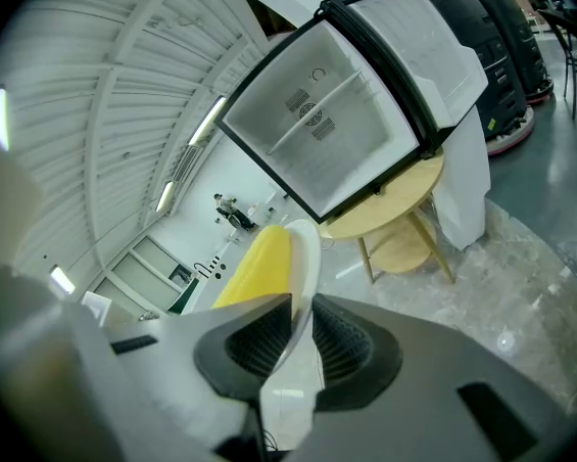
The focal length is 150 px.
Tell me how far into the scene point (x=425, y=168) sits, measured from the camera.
~30.9 centimeters.

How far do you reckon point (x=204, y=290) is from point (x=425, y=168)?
~261.2 centimeters.

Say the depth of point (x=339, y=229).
~45.8 centimeters.

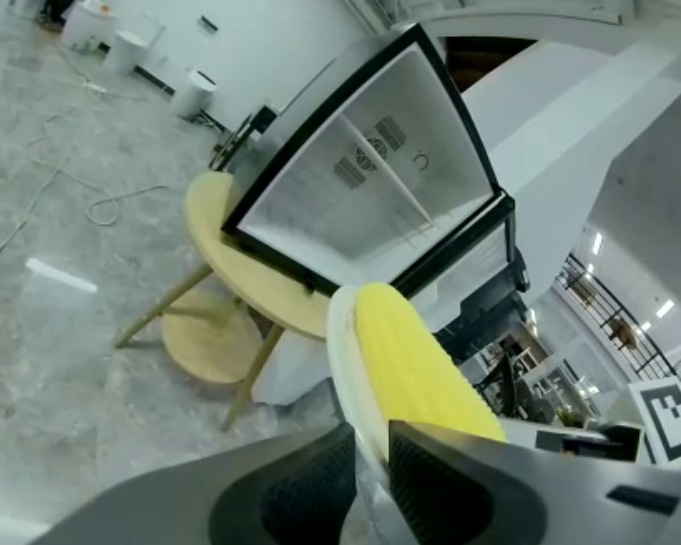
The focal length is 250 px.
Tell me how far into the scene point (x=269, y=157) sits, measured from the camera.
~40.0 centimeters.

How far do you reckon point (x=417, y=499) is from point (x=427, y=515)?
~0.8 centimeters.

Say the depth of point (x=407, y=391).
~11.2 centimeters.

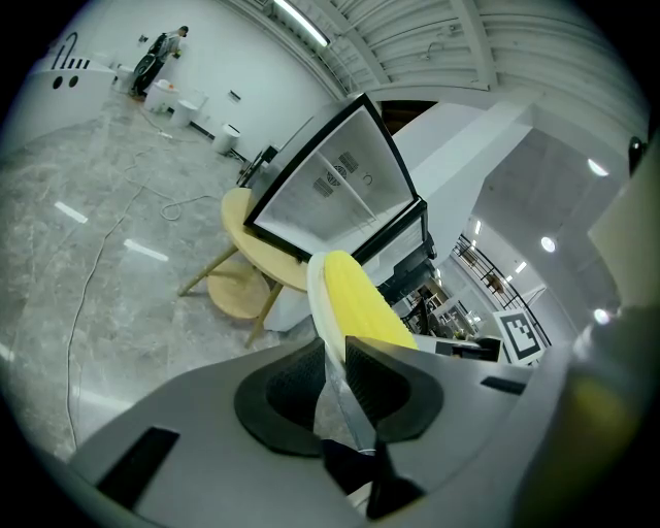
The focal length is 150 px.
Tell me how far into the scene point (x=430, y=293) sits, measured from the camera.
~534.0 centimeters.

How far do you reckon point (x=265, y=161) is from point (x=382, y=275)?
~149.7 centimeters.

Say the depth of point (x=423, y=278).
~193.1 centimeters.

